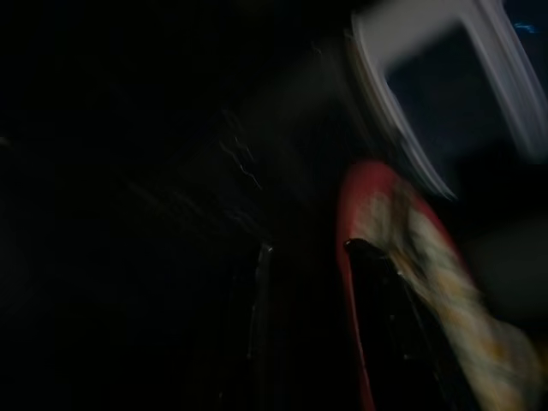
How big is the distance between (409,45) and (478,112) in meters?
0.109

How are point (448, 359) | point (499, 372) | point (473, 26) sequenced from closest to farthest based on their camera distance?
point (448, 359) → point (499, 372) → point (473, 26)

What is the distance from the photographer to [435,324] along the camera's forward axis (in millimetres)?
66

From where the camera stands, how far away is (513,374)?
0.212 meters

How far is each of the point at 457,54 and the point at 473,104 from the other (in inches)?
2.49

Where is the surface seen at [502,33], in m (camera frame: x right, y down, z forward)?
(0.209, -0.161, 0.322)

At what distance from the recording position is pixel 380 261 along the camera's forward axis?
85 mm

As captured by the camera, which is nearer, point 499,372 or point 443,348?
point 443,348

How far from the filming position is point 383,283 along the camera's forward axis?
0.076 m

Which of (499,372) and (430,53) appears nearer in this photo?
(499,372)

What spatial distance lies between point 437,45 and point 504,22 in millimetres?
58

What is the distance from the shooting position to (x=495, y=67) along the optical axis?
343 mm

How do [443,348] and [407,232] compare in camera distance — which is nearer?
[443,348]

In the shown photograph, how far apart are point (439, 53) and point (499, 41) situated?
0.172 feet

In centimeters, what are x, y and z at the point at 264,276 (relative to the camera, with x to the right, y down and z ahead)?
(-0.3, 1.7, 8.4)

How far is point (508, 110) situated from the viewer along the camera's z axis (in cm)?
36.8

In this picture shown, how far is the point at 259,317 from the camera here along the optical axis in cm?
7.3

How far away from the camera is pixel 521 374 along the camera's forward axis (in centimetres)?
21.3

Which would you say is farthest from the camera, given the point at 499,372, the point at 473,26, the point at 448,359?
the point at 473,26

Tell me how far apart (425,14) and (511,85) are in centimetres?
11.4

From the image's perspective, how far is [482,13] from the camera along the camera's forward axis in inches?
12.54

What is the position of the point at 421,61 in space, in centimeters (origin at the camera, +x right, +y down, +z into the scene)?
(15.2, -15.3, 36.5)

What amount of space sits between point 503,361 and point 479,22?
0.294 metres
